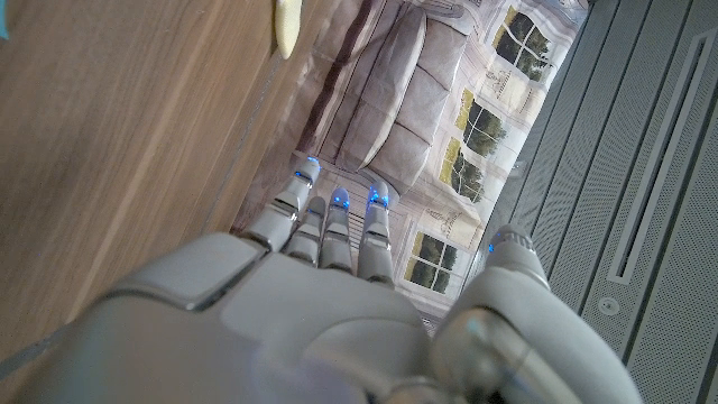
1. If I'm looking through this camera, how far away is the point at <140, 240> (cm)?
Close to 28 cm.
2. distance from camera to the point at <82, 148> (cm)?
Its depth is about 17 cm.
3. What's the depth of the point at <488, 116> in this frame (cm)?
Around 94 cm.
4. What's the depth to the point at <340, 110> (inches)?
Depth: 29 in.
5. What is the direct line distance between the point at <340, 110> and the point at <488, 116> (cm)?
About 58 cm apart.
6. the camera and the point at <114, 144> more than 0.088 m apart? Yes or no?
yes
